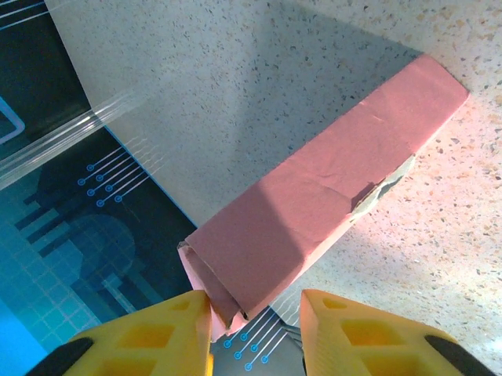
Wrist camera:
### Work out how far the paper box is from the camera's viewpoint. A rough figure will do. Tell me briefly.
0.09 m, roughly.

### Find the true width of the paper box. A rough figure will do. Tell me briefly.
Something like 0.03 m.

